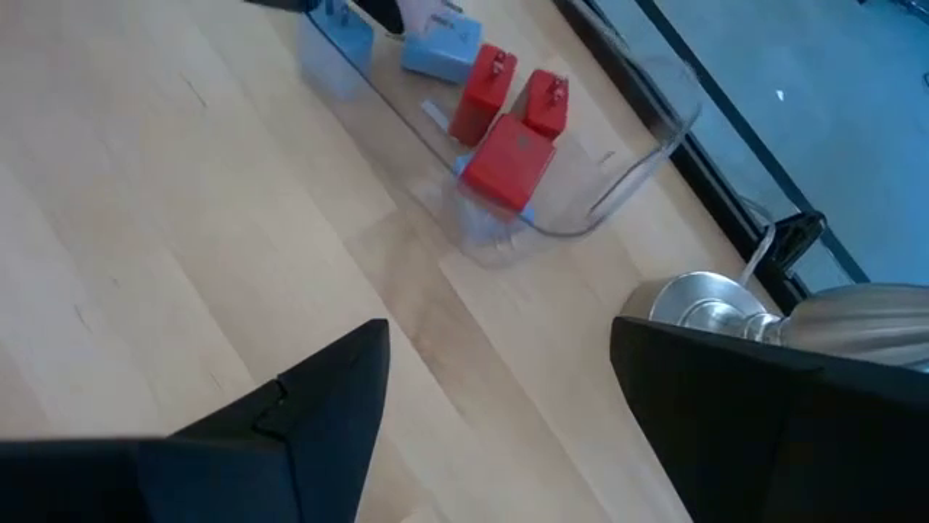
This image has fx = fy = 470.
- Measured from the camera's view, what's the offset of the red plug block located at x=495, y=64 from the red plug-shaped block located at x=508, y=166 in left/right, up/down and forward/back? I need it in centimetres.
= left by 0.8, up by 7.2, forward by 1.3
- Do you think the red plug-shaped block located at x=508, y=166 is narrow enough for the gripper fingers if they open to 10 centimeters? Write 1 for yes and 0 for no.
= 1
- Is the red plug block located at x=495, y=64 thinner than 4.4 centimeters in width? Write 1 for yes and 0 for no.
= 1
